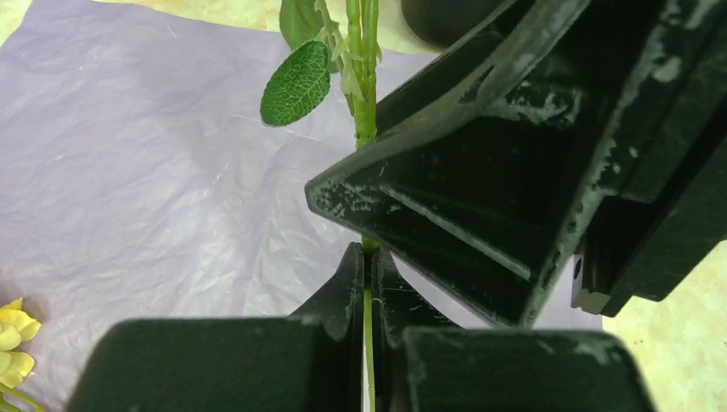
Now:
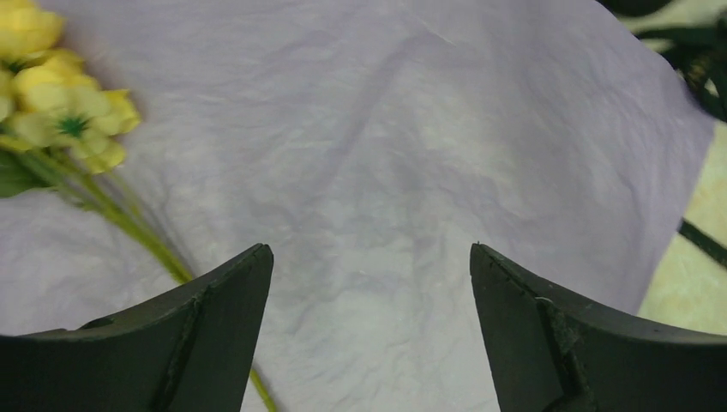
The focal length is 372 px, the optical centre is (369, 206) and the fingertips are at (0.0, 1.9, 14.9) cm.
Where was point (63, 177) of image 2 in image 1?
out of view
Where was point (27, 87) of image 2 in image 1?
out of view
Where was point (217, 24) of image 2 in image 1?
[99, 204]
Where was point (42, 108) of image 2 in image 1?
out of view
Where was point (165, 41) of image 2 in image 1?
[54, 238]
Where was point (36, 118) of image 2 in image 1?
out of view
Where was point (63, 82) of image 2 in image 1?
out of view
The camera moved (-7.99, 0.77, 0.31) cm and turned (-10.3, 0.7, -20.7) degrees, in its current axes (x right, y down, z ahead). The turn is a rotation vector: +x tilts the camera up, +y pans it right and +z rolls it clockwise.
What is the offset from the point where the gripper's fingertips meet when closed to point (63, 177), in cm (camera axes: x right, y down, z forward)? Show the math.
In image 1: out of view, so can't triangulate
Depth by eye ≈ 24.1 cm
Right of the camera ≈ -20.1 cm
Down from the camera ≈ -1.9 cm
Offset = (right, down, depth) - fingertips = (-20.1, -1.9, 24.1) - (0.0, 1.9, 14.9) = (-20.1, -3.8, 9.2) cm
Between the fingers? no
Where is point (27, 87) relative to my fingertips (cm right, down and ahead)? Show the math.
In image 1: out of view, so can't triangulate
Depth by eye ≈ 21.0 cm
Right of the camera ≈ -19.6 cm
Down from the camera ≈ -6.8 cm
Offset = (right, down, depth) - fingertips = (-19.6, -6.8, 21.0) - (0.0, 1.9, 14.9) = (-19.6, -8.7, 6.1) cm
Between the fingers? no
